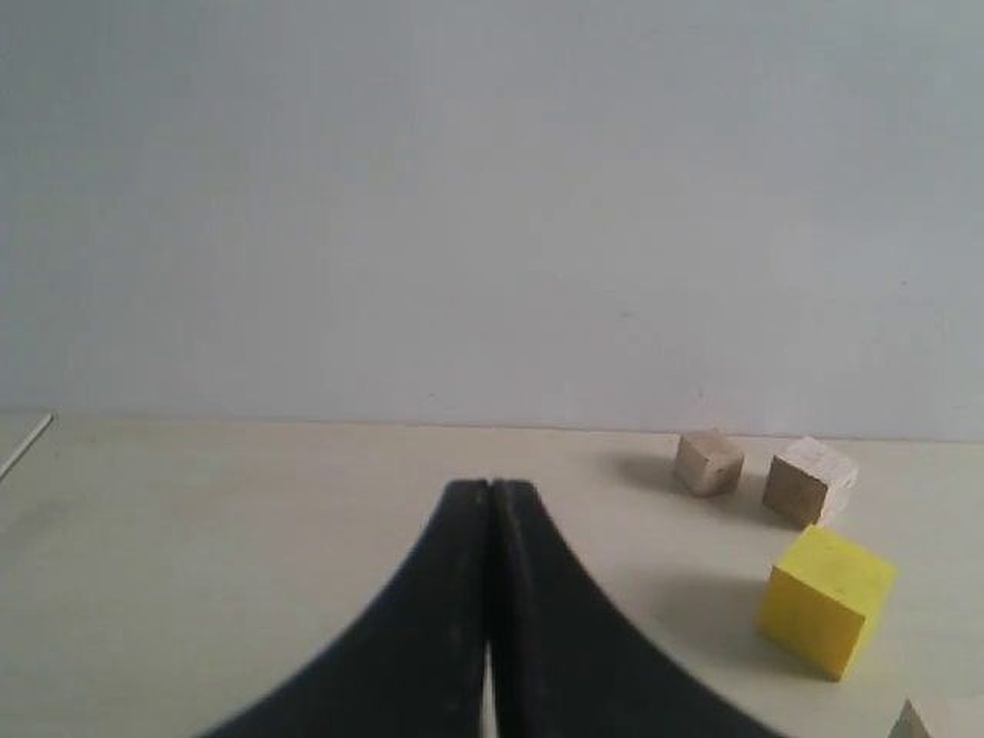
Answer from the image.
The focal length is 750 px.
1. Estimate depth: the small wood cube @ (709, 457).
roughly 0.633 m
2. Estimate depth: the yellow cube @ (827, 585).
roughly 0.486 m
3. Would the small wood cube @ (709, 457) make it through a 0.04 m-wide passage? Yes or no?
no
